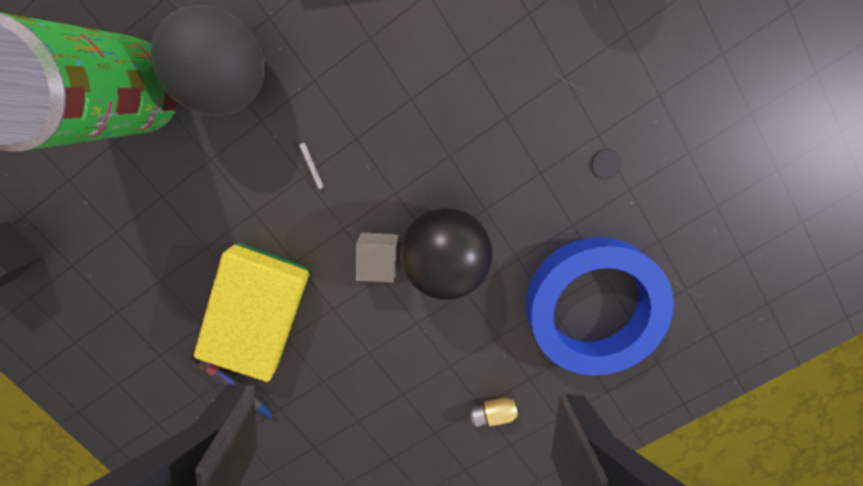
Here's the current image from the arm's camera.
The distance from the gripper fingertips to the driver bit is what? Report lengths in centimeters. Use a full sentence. The driver bit is located 26.2cm from the end effector's fingertips.
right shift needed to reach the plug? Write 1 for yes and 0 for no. 1
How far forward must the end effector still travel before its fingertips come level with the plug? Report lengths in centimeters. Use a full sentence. The plug lies ahead of the gripper tips, along the gripper axis, by 23.4cm.
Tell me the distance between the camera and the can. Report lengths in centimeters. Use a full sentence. The can sits 24.4cm from the camera.
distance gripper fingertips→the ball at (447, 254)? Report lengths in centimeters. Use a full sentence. The gap from the gripper tips to the ball at (447, 254) is around 18.5cm.
